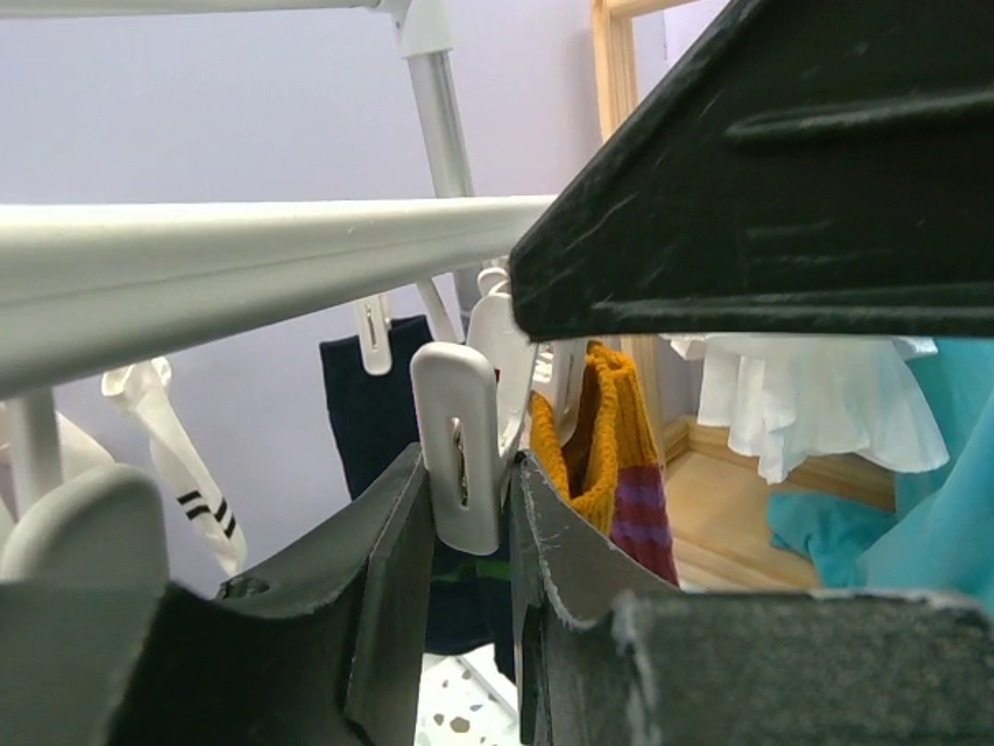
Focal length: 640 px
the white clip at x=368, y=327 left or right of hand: Left.
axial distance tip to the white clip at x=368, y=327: 6.2in.
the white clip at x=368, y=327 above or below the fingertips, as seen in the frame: Above.
